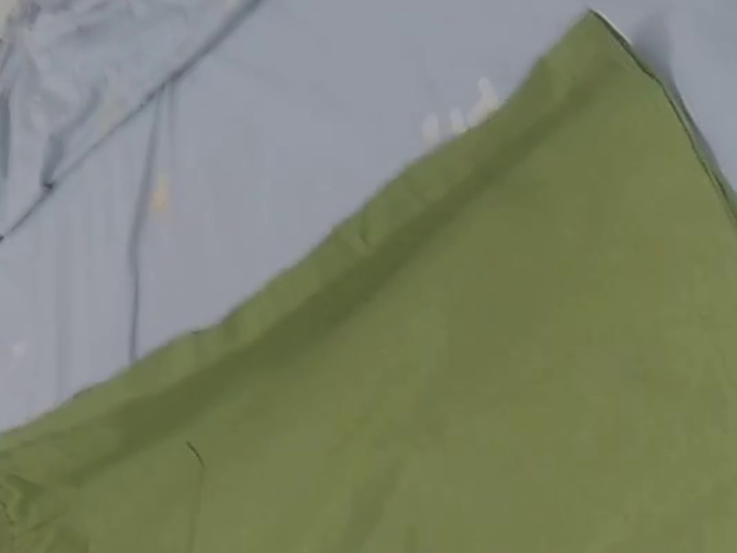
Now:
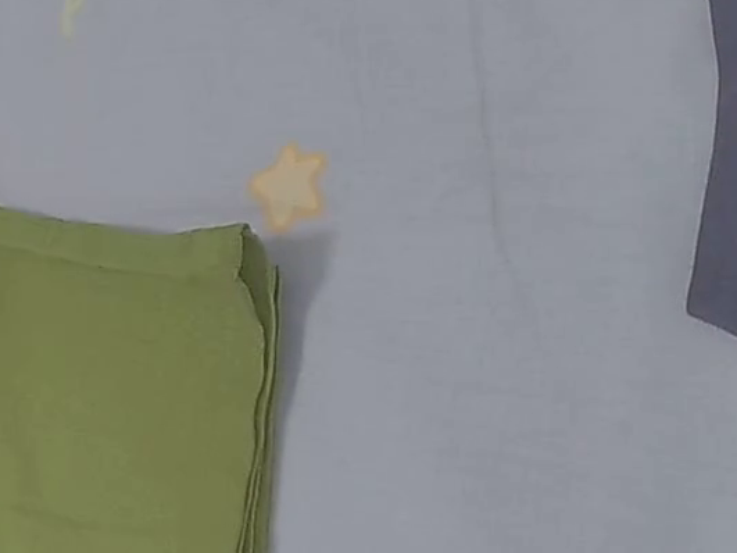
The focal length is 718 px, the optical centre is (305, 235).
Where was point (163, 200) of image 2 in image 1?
out of view
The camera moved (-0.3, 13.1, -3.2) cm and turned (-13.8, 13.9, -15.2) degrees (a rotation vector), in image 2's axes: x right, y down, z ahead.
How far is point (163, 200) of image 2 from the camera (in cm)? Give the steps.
Match in image 1: out of view, so can't triangulate
Depth ≈ 32.1 cm
